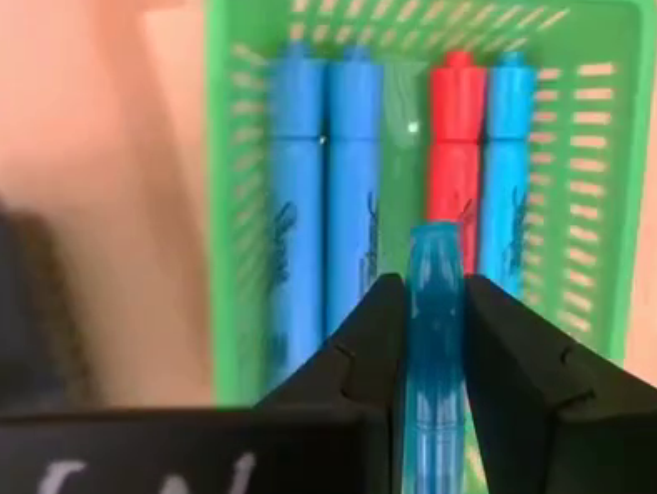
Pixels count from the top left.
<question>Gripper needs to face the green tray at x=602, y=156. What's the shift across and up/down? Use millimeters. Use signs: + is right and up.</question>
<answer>(53, 16)</answer>
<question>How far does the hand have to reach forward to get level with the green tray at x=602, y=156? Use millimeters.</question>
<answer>58</answer>
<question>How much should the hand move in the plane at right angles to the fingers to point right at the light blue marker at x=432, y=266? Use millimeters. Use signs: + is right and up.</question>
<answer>(-2, 12)</answer>
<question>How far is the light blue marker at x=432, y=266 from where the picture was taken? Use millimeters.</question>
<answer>99</answer>
